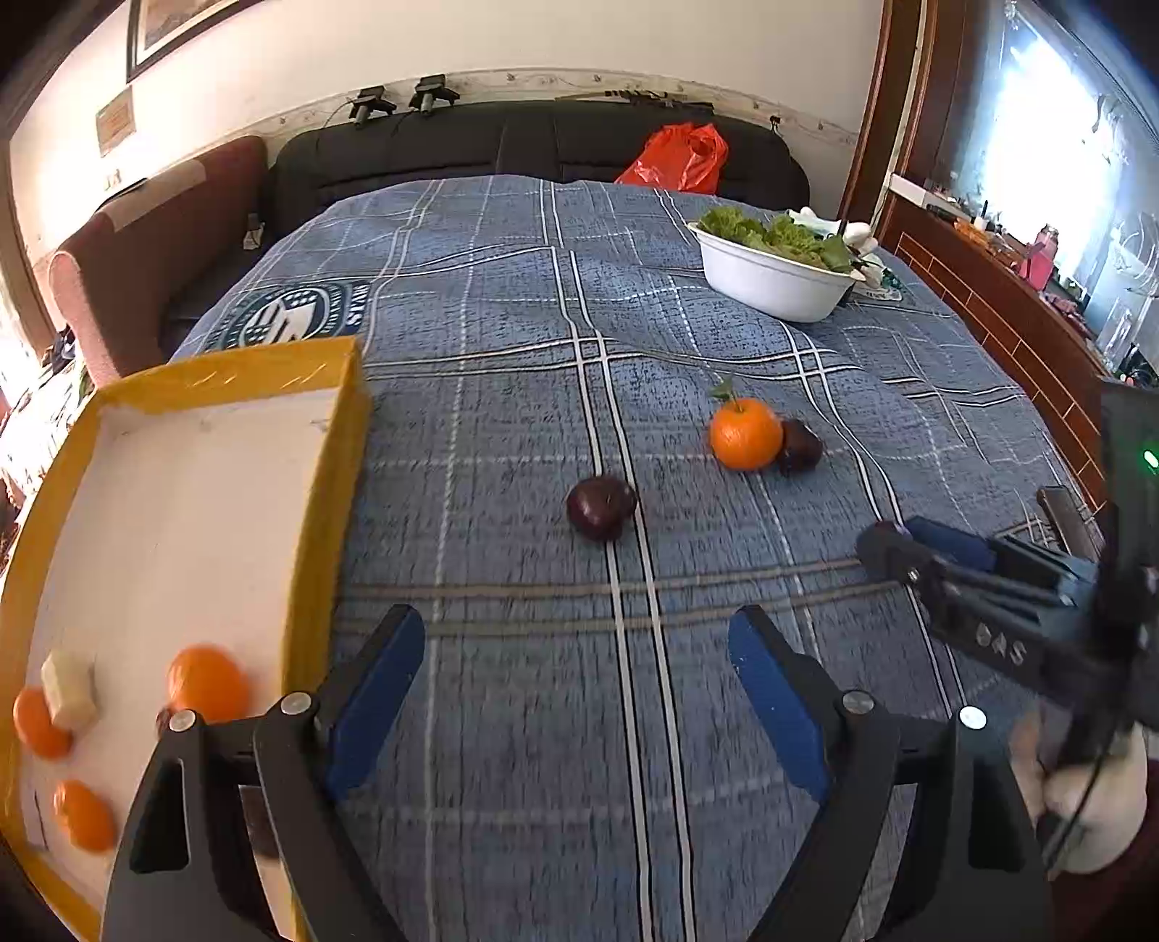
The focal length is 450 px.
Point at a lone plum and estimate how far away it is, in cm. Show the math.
Location: (600, 506)
Edge pixels: (581, 535), (618, 476)
Size in pixels = √((618 - 581)² + (535 - 476)²) = 70 px
Physical size ≈ 2.9 cm
Depth = focal length × physical size / size in pixels = 450 × 2.9 / 70 = 18.6 cm
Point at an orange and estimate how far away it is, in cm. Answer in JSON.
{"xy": [747, 433], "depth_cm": 20.3}
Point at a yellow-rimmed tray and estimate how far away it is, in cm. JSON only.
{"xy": [319, 508], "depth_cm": 14.9}
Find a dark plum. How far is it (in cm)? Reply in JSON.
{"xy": [801, 448], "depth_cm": 21.3}
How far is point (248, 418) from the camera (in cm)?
21.5
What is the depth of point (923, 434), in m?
0.24
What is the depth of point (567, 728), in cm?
14.1
